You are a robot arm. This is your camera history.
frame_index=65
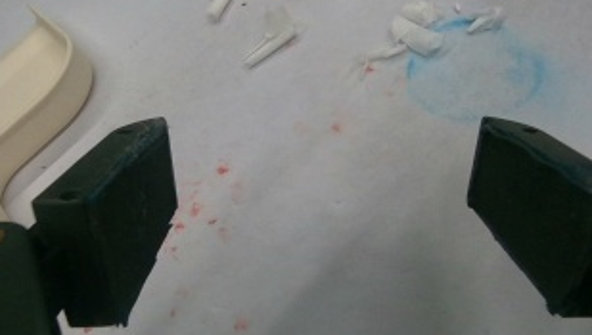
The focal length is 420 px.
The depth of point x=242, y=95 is 17.6 cm.
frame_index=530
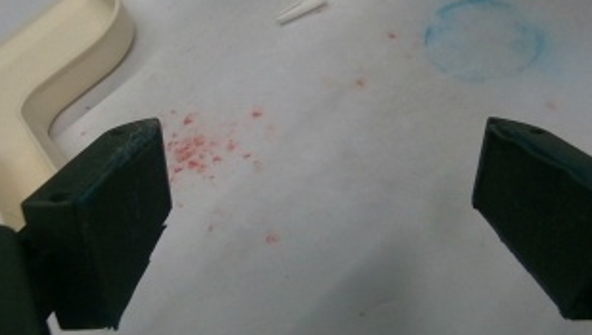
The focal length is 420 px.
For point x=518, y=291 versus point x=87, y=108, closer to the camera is point x=518, y=291.
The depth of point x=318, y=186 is 15.3 cm.
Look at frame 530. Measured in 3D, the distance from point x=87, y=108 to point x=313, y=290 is 15.1 cm.
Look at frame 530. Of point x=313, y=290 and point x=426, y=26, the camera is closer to point x=313, y=290.
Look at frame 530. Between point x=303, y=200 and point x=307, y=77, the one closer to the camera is point x=303, y=200.
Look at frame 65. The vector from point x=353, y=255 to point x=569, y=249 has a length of 6.2 cm.
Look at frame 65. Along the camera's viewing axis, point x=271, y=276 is 13.1 cm out.
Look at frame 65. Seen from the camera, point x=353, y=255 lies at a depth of 12.6 cm.
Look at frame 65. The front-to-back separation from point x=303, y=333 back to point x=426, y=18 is 4.5 cm.
